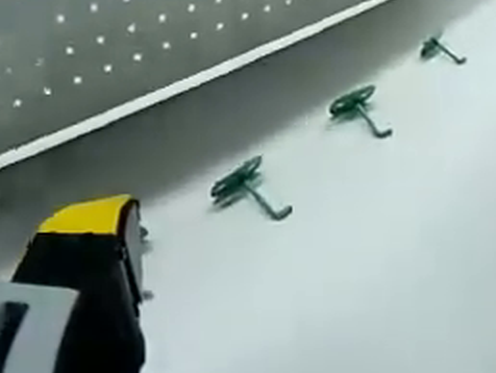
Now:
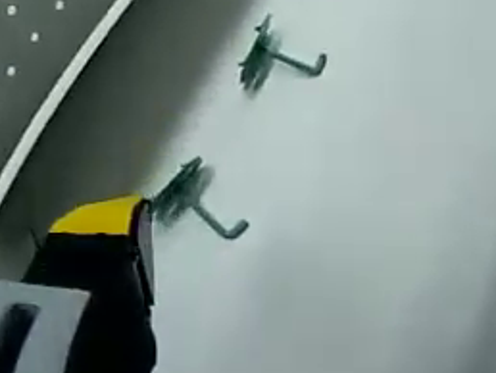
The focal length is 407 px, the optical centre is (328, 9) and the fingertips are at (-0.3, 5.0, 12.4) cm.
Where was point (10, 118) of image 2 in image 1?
[31, 123]
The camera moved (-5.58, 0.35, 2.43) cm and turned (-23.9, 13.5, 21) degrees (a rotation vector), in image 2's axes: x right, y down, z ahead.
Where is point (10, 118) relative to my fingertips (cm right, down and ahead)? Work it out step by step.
Same point in image 1: (31, 123)
Lens distortion: too large to triangulate
Estimated depth ≈ 18.3 cm
Right of the camera ≈ -19.1 cm
Down from the camera ≈ 6.5 cm
From the fingertips = (right, down, depth) - fingertips = (-19.1, 6.5, 18.3) - (-0.3, 5.0, 12.4) = (-18.8, 1.5, 5.9) cm
Is that point where the fingertips would close? no
